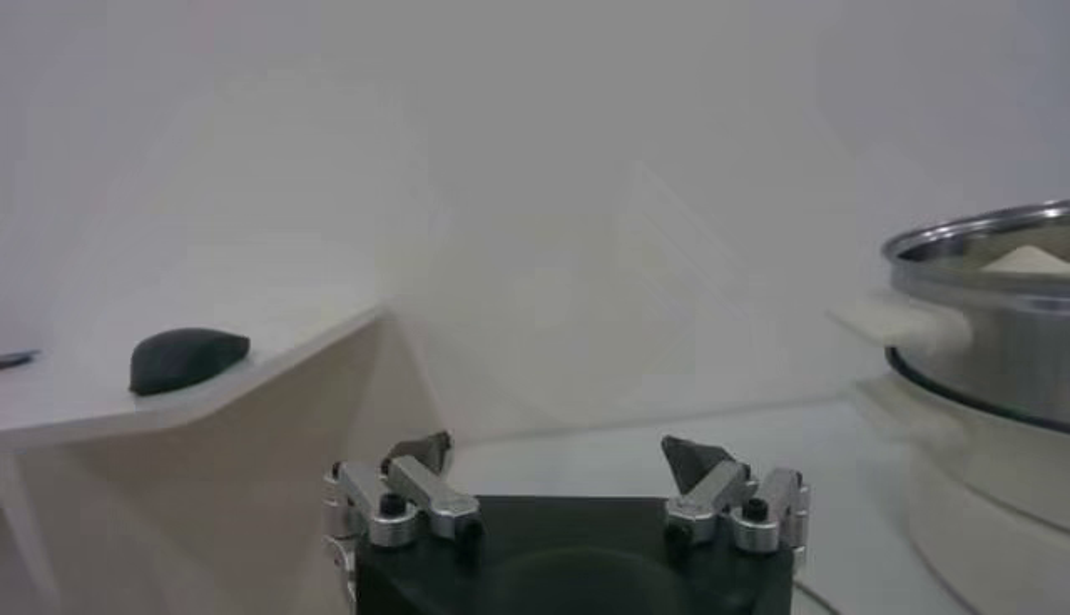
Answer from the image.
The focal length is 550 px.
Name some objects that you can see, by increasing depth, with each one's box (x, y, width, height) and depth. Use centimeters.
- white electric steamer pot: [833, 202, 237, 413]; 27.7 cm
- dark green object: [129, 328, 120, 68]; 41.4 cm
- white corner shelf: [0, 286, 380, 165]; 50.3 cm
- dark green object: [0, 349, 40, 20]; 75.1 cm

